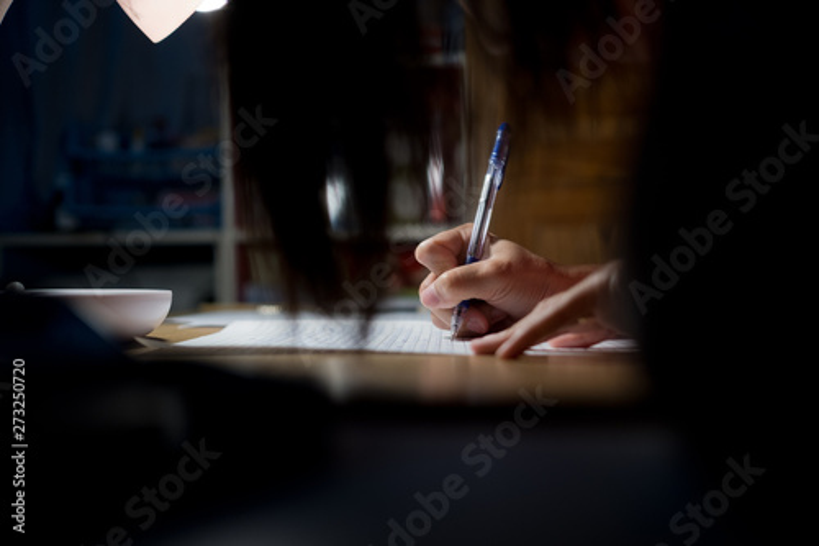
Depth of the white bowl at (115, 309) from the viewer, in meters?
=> 0.532 m
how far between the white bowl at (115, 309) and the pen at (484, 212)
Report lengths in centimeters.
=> 24.2 cm
